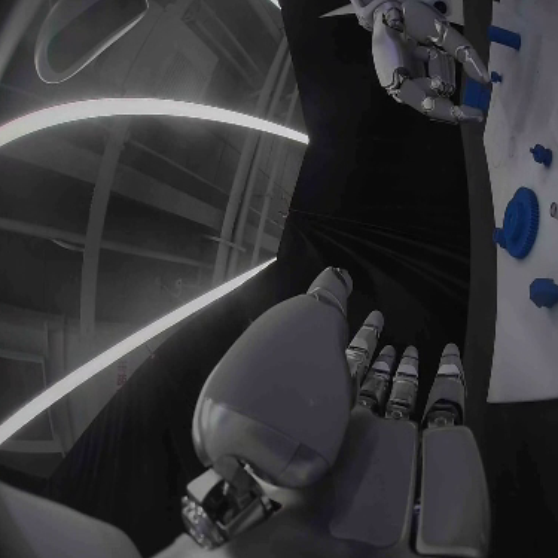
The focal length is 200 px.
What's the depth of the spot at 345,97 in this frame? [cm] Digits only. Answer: 116
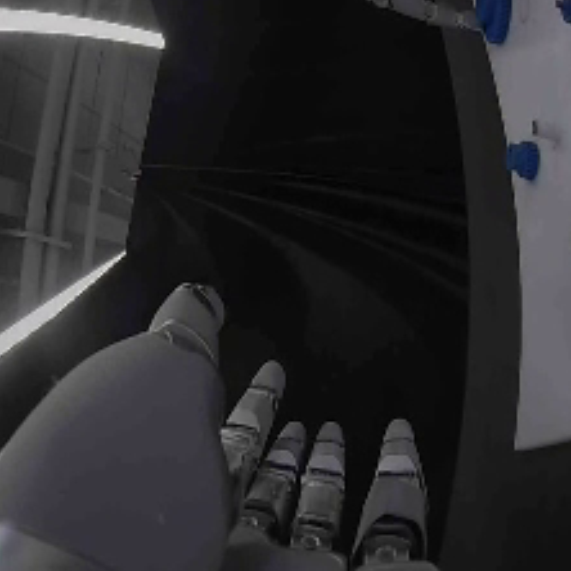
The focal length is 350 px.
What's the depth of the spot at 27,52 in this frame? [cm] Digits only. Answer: 175
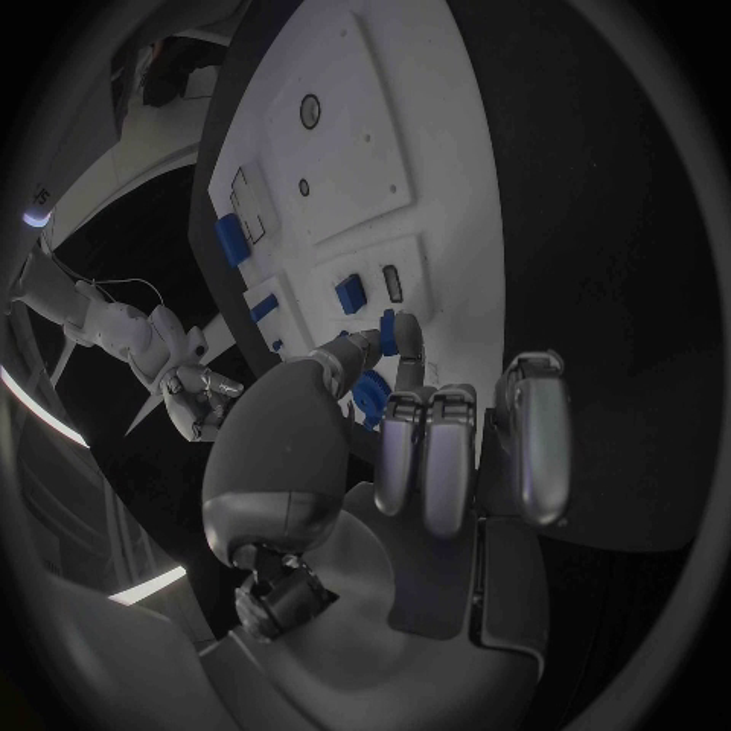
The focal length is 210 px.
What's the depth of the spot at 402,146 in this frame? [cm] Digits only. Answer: 9
